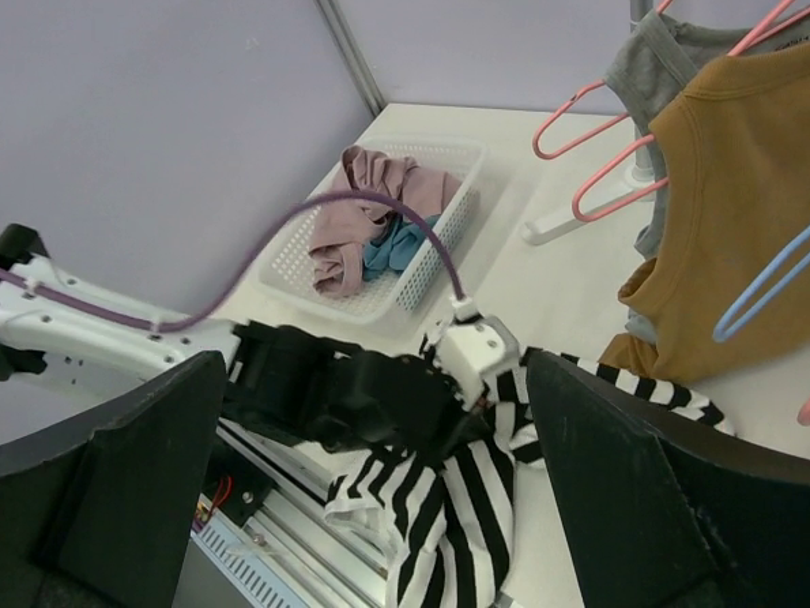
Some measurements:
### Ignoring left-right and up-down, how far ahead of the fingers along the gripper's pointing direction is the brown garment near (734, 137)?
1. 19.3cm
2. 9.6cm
1

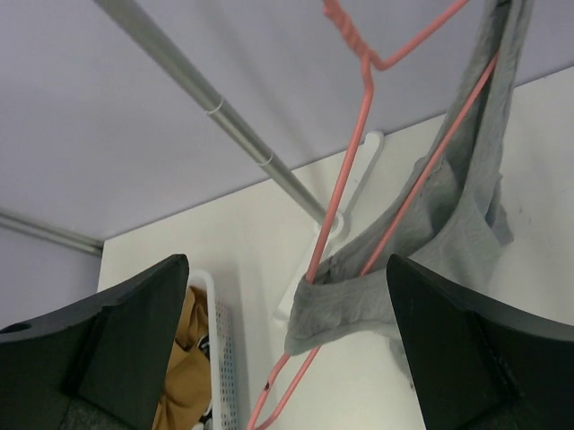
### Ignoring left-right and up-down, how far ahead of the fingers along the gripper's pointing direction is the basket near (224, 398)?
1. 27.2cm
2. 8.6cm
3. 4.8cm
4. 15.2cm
3

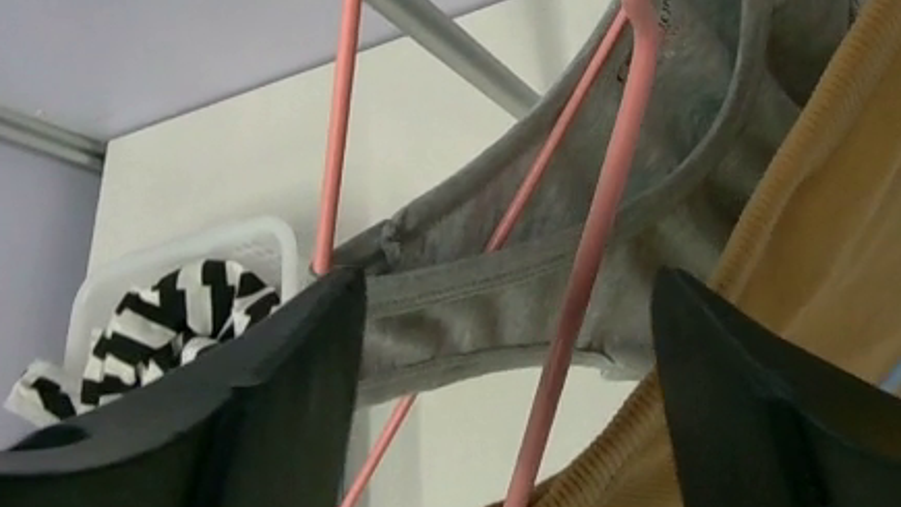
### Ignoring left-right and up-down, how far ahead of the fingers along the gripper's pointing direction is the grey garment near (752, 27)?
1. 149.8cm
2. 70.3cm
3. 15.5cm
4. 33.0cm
3

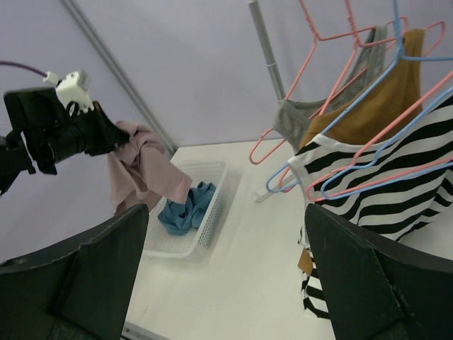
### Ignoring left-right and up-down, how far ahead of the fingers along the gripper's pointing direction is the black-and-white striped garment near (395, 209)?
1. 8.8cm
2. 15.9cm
2

